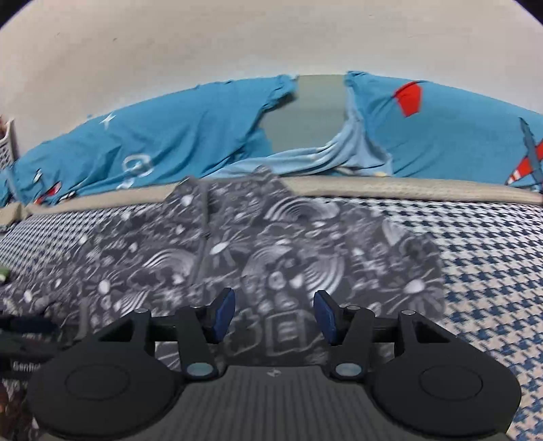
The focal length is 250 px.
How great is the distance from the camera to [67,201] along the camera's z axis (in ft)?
1.443

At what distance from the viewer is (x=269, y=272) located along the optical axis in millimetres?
226

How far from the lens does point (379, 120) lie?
317mm

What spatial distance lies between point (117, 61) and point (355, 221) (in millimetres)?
573

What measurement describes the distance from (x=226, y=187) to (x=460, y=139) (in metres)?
0.377

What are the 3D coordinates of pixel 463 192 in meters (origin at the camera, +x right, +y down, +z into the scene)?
(0.291, -0.066, 0.304)

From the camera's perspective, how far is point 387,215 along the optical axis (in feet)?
0.960

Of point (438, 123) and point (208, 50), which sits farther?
point (208, 50)

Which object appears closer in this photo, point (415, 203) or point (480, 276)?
point (480, 276)

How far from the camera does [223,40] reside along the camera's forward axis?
351 millimetres

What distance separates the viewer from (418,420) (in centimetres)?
3.5

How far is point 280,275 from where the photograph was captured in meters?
0.220

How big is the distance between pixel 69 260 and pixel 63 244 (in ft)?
0.341

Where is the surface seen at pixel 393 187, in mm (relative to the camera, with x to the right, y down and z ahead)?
(167, -68, 321)

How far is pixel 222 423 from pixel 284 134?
0.365m

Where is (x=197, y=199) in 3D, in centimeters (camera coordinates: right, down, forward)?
(-9.3, -4.4, 30.1)

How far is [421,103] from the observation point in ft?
0.977

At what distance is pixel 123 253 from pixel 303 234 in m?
0.218

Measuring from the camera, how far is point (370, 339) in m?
0.071

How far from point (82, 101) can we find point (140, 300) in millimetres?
572

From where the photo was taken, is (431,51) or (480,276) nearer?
(480,276)
